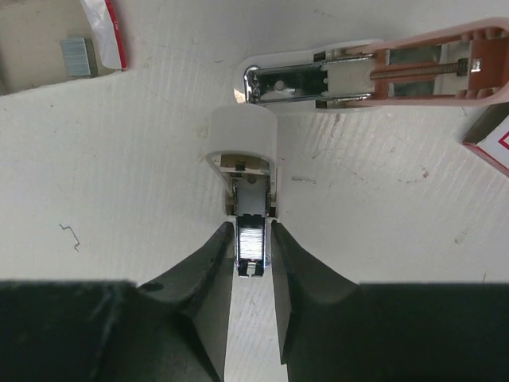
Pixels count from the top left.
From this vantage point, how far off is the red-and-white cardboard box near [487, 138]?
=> about 13 centimeters
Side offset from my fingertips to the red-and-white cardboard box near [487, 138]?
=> right 10 centimeters
